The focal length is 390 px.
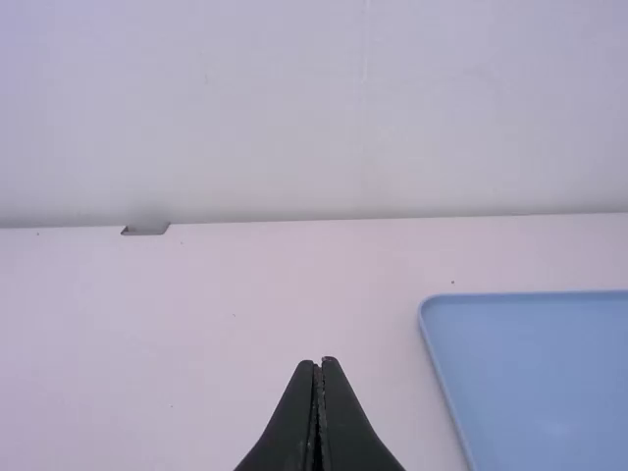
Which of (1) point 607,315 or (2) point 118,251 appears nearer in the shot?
(1) point 607,315

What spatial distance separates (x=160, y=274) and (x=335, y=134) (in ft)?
0.980

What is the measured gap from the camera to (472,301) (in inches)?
16.28

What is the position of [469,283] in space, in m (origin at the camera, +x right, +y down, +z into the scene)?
(0.180, 0.050, 0.447)

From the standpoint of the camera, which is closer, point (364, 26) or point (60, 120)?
point (364, 26)

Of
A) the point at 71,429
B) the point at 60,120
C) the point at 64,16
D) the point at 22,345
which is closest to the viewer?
the point at 71,429

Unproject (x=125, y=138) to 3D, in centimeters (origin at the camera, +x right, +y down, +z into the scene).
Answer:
(-26.8, -14.3, 54.0)

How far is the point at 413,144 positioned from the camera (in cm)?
55.3

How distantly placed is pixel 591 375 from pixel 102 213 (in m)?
0.651

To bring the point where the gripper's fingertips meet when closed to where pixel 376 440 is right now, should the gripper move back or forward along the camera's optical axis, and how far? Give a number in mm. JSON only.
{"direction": "back", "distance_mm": 36}

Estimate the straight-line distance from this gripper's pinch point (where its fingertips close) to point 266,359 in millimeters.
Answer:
272

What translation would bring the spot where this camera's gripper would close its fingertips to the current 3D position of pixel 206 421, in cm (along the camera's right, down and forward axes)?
(-8.6, 10.7, 20.5)

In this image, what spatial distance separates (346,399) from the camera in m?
0.070

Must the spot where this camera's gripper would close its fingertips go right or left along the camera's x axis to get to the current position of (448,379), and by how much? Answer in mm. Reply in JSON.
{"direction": "right", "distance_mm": 115}

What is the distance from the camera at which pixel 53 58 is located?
486mm

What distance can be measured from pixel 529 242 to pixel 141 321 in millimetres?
495

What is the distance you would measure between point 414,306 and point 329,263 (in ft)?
0.400

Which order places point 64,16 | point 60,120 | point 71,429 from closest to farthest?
point 71,429 → point 64,16 → point 60,120

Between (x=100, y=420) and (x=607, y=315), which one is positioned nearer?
(x=100, y=420)

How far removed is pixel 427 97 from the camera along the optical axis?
20.50 inches

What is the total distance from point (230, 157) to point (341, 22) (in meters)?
0.233

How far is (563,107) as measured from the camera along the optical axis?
1.738 ft

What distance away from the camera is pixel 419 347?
362 mm

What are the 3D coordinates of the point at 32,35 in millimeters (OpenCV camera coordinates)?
(-349, -253, 472)

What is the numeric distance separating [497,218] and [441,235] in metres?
0.112

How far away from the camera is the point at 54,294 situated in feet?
1.429

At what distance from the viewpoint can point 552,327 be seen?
0.382m
